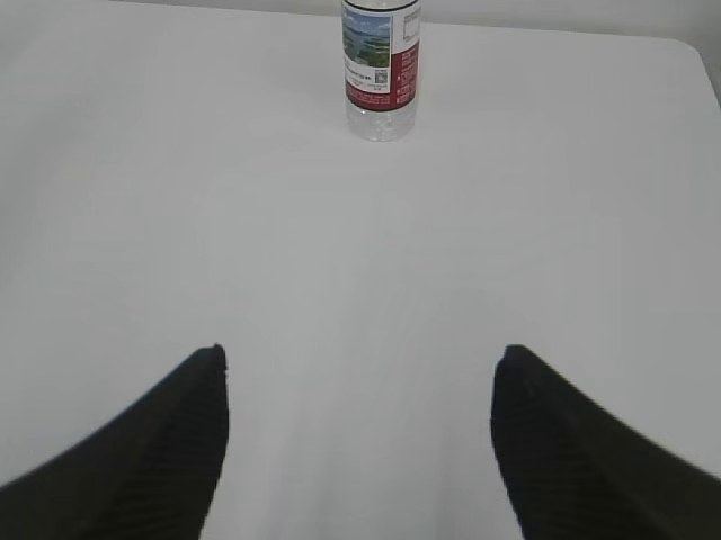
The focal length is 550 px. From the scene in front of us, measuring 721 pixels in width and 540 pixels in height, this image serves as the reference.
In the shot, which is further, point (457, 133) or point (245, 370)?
point (457, 133)

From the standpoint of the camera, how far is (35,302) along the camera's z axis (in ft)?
1.304

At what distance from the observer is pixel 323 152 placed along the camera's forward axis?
1.624ft

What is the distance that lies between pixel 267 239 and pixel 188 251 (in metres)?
0.060

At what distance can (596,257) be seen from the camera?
16.43 inches

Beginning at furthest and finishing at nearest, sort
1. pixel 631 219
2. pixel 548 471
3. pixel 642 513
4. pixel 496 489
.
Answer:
1. pixel 631 219
2. pixel 496 489
3. pixel 548 471
4. pixel 642 513

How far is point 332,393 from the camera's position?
1.154ft

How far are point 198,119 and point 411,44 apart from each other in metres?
0.217

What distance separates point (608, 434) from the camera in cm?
8.2

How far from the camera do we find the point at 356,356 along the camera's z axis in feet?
1.207

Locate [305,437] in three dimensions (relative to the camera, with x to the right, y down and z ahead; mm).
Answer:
(-35, 113, 335)

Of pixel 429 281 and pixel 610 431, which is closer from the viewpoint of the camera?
pixel 610 431

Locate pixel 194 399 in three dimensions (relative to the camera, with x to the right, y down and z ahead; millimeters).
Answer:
(-29, 26, 97)

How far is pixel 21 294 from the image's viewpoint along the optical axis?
0.402 m

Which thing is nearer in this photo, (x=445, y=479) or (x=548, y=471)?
(x=548, y=471)

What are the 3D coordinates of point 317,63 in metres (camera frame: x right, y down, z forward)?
(-0.048, -0.194, 0.578)

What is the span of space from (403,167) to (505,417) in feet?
1.271

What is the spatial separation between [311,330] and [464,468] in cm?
13.2

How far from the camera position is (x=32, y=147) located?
19.68 inches

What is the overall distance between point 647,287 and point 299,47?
415mm

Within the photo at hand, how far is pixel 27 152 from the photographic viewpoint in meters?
0.497

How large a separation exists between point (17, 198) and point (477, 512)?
0.425 metres

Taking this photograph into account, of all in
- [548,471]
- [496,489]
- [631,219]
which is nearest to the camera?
[548,471]
